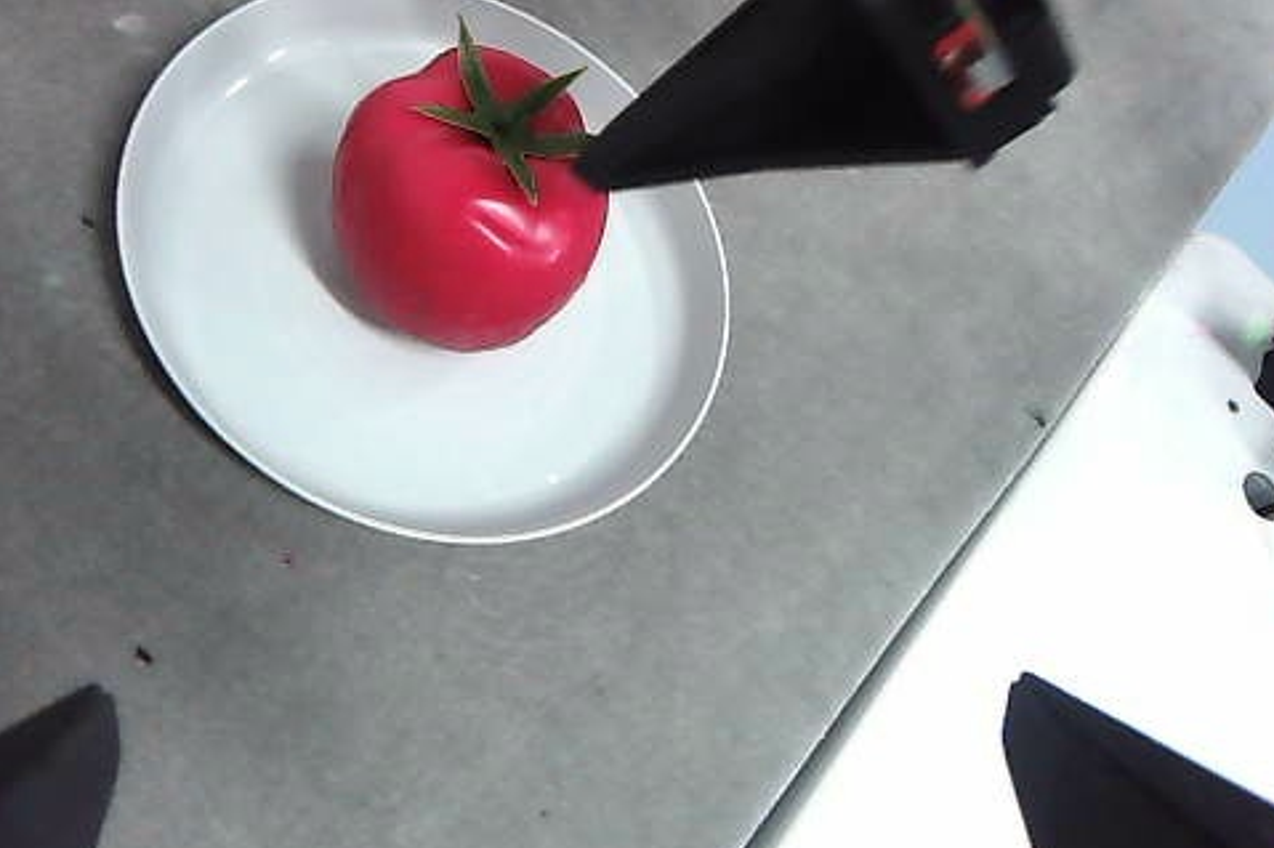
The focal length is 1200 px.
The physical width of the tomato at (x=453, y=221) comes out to 7 centimeters.
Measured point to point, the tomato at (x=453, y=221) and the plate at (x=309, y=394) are 7 centimeters apart.
